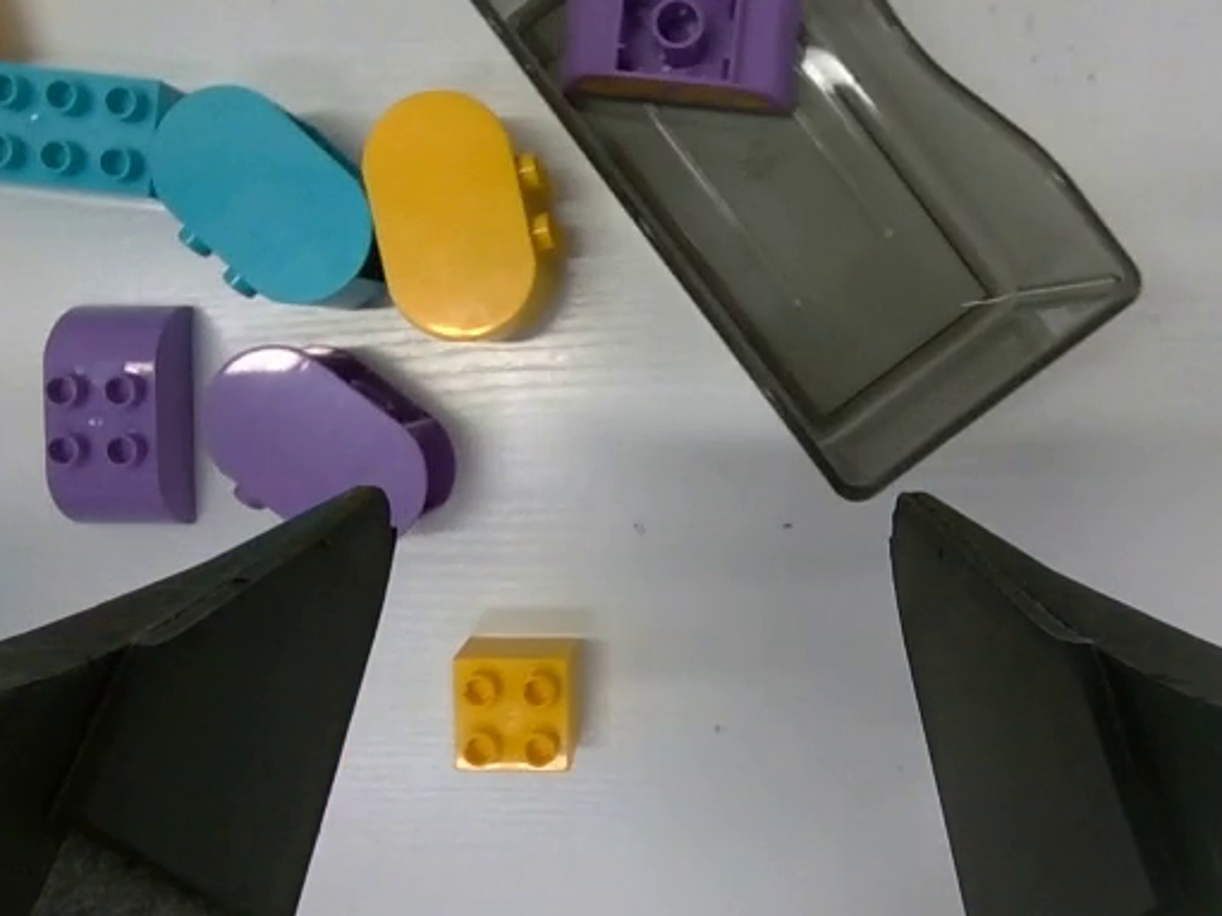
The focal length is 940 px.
Question: Should a centred tool travel towards or away from the left side of the frame to grab the purple brick @ (118,412)?
Answer: Towards

Question: Sliding the small yellow brick @ (522,704) away from the purple brick @ (118,412)? Push it left or right, as the camera sees it?
Answer: Right

Question: If y grows downward from the top of the photo, does the purple brick @ (118,412) have a bigger y than the small yellow brick @ (522,704)?
Answer: No

